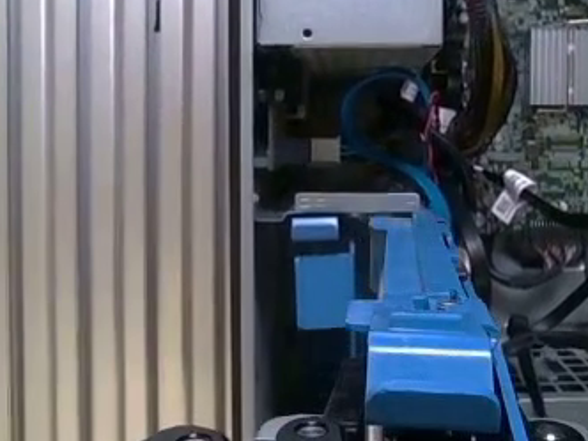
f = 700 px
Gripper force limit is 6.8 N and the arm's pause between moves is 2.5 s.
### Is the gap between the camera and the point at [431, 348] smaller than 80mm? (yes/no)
no

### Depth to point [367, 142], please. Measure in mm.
around 308mm

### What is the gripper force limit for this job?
The gripper force limit is 6.8 N.

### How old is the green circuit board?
Can't tell from the photo

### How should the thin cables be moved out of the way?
Gently, without tugging on their connectors

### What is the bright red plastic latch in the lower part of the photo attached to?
There's no bright red latch there; the large plastic piece in the lower part is blue.

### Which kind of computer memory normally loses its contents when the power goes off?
RAM, or volatile memory

